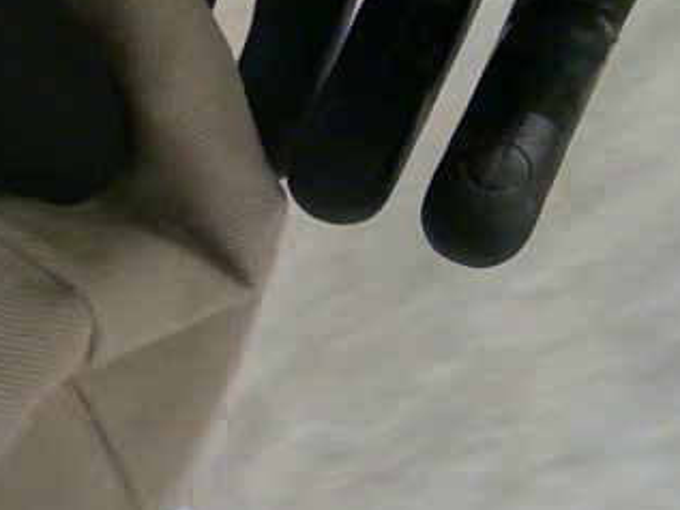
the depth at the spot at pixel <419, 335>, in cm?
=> 68.7 cm
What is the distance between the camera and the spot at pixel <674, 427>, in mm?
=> 620 mm
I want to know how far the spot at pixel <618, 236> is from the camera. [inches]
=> 25.5 in
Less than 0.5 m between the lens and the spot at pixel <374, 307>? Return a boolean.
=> False
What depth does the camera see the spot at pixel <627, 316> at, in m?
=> 0.639 m
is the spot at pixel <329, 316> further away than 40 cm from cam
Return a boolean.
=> True
